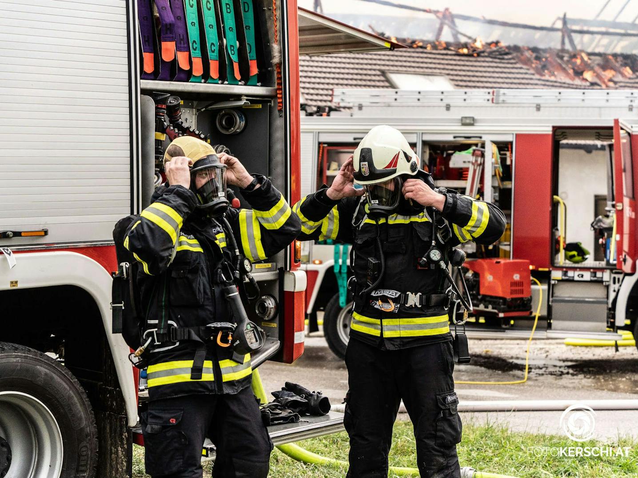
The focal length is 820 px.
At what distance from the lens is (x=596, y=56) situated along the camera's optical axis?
67.9ft

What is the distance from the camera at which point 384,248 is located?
381 cm

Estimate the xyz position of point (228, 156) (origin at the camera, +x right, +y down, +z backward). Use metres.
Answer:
(-0.39, -0.36, -3.55)

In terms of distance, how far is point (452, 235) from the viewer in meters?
3.87

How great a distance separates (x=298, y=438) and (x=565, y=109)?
5.57 metres

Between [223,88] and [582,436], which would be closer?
[223,88]

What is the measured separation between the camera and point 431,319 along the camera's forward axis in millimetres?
3758

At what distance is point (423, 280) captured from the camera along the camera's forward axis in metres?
3.79

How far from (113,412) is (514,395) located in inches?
173

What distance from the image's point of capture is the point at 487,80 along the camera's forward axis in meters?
18.0

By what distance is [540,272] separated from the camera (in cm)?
841

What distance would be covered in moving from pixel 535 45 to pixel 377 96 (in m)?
13.7

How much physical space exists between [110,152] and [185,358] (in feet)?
3.28

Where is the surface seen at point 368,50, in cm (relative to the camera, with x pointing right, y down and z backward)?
(35, -133, -580)

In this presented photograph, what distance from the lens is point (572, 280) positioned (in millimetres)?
8155

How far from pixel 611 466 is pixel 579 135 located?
178 inches

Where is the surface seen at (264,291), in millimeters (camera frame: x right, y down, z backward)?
(-298, 289, -4508)

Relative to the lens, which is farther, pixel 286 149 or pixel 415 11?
pixel 415 11

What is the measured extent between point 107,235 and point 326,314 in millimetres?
4983

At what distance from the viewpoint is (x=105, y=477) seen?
375cm

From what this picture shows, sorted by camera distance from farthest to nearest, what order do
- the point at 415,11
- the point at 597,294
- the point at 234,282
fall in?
the point at 415,11, the point at 597,294, the point at 234,282

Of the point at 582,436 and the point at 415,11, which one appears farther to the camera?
the point at 415,11

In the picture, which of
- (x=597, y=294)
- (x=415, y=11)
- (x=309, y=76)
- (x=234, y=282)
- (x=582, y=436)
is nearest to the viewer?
(x=234, y=282)
